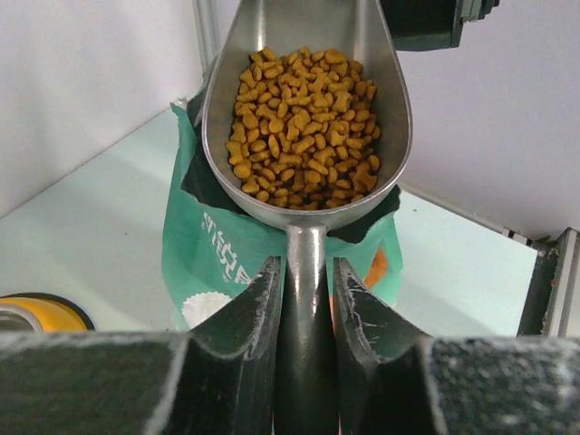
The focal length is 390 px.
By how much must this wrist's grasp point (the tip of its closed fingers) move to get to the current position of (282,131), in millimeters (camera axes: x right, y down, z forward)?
(-12, -55, 15)

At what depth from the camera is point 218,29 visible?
754 millimetres

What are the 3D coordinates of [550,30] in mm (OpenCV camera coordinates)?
(320, -230, 454)

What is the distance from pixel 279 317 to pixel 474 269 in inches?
21.17

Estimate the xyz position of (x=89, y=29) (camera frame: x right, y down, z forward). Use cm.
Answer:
(-29.0, -27.3, 58.2)

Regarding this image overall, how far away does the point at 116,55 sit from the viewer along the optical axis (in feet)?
2.086

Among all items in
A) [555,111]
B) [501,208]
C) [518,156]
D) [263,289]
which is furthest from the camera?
[501,208]

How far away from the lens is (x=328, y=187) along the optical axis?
0.158 m

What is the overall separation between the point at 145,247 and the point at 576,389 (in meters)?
0.582

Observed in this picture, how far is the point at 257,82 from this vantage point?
177 mm

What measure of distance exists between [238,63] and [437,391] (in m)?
0.172

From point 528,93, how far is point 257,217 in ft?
1.732

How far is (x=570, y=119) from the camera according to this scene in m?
0.499

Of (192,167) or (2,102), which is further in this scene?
(2,102)

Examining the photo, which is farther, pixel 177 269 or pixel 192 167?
pixel 177 269

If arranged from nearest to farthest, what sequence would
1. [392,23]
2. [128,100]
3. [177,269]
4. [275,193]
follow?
[275,193] < [392,23] < [177,269] < [128,100]

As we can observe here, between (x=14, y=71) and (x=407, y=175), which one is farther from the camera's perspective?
(x=407, y=175)

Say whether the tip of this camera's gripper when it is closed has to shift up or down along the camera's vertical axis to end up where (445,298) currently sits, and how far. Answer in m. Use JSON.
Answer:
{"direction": "down", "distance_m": 0.092}

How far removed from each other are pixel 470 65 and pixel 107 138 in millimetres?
593

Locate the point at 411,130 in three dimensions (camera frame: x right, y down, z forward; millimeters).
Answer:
(48, -34, 150)

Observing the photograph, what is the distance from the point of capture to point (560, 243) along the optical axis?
0.606 metres

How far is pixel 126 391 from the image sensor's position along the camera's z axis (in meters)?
0.032

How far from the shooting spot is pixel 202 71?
31.98 inches

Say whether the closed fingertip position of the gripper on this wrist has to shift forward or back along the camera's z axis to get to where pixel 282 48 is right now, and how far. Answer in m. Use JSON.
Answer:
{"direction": "forward", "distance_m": 0.041}

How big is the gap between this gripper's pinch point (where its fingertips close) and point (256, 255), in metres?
0.033

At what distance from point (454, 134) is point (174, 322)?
498mm

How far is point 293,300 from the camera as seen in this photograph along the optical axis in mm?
119
